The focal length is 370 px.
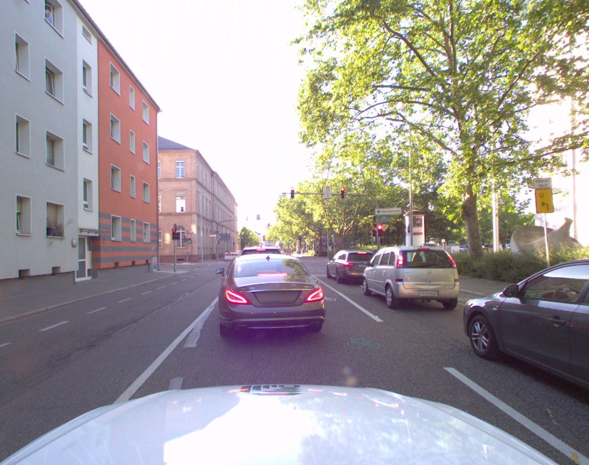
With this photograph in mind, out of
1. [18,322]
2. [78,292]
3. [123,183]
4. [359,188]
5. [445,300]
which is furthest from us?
[359,188]

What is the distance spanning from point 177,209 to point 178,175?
413 centimetres

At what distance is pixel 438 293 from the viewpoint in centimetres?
912

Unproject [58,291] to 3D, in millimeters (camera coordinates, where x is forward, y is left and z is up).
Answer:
(13129, 9027, -2203)

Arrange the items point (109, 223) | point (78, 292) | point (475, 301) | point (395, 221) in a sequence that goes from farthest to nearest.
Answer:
point (395, 221), point (109, 223), point (78, 292), point (475, 301)

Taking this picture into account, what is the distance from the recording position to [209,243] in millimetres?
53298

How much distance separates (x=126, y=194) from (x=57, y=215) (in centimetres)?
698

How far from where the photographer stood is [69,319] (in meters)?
8.13

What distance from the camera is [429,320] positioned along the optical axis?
7881 mm

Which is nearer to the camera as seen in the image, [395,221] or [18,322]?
[18,322]

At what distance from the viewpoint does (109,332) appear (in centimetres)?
687

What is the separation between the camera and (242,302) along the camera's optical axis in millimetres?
5704

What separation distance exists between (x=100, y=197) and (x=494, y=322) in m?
18.1

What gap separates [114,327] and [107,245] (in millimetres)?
12556

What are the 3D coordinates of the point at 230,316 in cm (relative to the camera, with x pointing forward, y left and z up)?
(567, 104, -131)

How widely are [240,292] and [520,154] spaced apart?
1901 cm

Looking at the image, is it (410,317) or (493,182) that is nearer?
(410,317)

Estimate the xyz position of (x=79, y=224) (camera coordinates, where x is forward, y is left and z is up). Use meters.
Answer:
(15.79, 9.76, 0.33)

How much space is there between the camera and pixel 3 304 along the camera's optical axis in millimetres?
9937

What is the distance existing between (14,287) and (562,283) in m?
14.5

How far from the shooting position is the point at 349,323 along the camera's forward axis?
24.2 feet

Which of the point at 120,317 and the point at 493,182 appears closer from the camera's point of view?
the point at 120,317

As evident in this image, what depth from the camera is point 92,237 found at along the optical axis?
57.4 feet
